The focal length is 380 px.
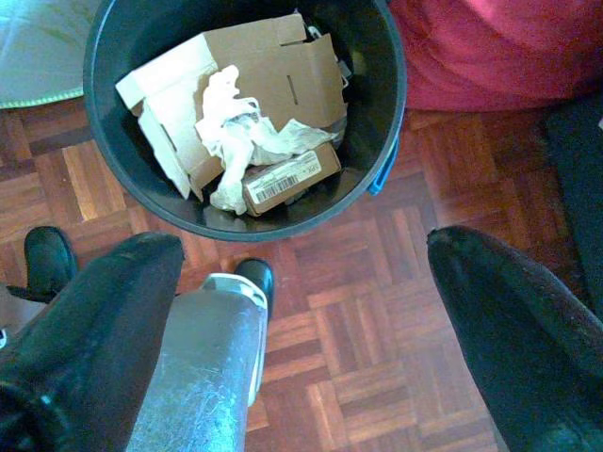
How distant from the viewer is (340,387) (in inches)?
25.80

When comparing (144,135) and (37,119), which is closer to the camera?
(144,135)

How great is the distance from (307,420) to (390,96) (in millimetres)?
552

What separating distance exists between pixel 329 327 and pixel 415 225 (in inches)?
8.98

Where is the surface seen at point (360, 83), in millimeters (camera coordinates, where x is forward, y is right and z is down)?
(430, 68, -158)

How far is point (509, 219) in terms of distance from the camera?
656 mm

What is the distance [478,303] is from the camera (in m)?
0.079

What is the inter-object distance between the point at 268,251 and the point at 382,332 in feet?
0.791

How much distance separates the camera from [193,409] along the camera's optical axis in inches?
5.21

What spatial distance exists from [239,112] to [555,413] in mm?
462

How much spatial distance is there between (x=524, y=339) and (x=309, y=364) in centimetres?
62.9

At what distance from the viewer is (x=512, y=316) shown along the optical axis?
6.9 centimetres

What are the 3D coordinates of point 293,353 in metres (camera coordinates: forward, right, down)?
(0.652, -0.011, 0.225)

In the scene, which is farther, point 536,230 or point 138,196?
point 536,230

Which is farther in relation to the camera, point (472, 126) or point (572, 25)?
point (472, 126)

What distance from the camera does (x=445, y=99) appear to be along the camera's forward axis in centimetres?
57.8

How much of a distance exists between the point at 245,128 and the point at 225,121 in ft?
0.085

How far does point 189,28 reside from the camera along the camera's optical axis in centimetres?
44.1

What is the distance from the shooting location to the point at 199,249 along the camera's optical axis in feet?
2.107

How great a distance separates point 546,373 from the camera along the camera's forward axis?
0.205 feet

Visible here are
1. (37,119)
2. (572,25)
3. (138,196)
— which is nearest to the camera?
(138,196)

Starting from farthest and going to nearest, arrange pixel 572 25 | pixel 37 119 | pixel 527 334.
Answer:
1. pixel 37 119
2. pixel 572 25
3. pixel 527 334

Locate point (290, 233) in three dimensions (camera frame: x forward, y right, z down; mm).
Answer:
(343, -9, 10)
